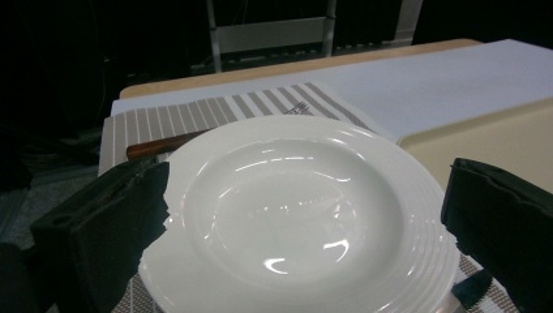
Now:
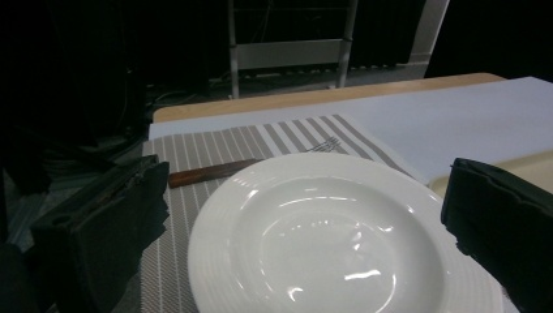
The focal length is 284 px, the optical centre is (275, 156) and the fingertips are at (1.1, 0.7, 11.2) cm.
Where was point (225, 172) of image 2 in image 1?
[186, 141]
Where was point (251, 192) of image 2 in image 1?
[207, 157]
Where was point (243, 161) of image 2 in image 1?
[207, 129]
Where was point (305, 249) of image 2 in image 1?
[263, 211]
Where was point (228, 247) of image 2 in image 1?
[182, 210]
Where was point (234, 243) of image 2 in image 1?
[188, 208]
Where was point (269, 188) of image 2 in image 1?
[227, 152]
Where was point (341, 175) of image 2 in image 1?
[304, 135]
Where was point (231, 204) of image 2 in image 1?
[186, 170]
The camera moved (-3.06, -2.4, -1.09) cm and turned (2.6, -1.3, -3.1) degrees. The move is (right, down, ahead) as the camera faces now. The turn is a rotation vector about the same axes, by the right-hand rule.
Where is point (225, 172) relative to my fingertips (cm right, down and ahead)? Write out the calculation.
Same point in image 1: (186, 141)
Lens distortion: small
Without the rotation = (186, 141) rotated by (-2.6, 1.3, 3.1) degrees = (194, 149)
Shift in x = 194 − 225 = -31 px
Pixels from centre = 194 − 275 = -81 px
Depth = (focal length × move right − pixels from centre × move ahead) / shift = (284 × (-3.06) − (-81) × (-1.09)) / (-31) = (-869.04 − 88.29) / (-31) = -957.33 / (-31) = 30.9 cm
Right of the camera = (x − centre x) × depth / focal length = (225 − 275) × 30.9 / 284 = -5.4 cm
Down from the camera = (y − centre y) × depth / focal length = (172 − 156) × 30.9 / 284 = 1.7 cm
Offset = (right, down, depth) − fingertips = (-5.4, 1.7, 30.9) − (1.1, 0.7, 11.2) = (-6.5, 1.0, 19.7) cm
Between the fingers? no
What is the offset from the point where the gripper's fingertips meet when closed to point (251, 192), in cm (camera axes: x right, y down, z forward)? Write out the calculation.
Same point in image 1: (207, 157)
Lens distortion: small
Without the rotation = (207, 157) rotated by (-2.6, 1.3, 3.1) degrees = (213, 166)
Shift in x = 213 − 251 = -38 px
Pixels from centre = 213 − 275 = -62 px
Depth = (focal length × move right − pixels from centre × move ahead) / shift = (284 × (-3.06) − (-62) × (-1.09)) / (-38) = (-869.04 − 67.58) / (-38) = -936.62 / (-38) = 24.6 cm
Right of the camera = (x − centre x) × depth / focal length = (251 − 275) × 24.6 / 284 = -2.1 cm
Down from the camera = (y − centre y) × depth / focal length = (192 − 156) × 24.6 / 284 = 3.1 cm
Offset = (right, down, depth) − fingertips = (-2.1, 3.1, 24.6) − (1.1, 0.7, 11.2) = (-3.2, 2.4, 13.4) cm
Between the fingers? no
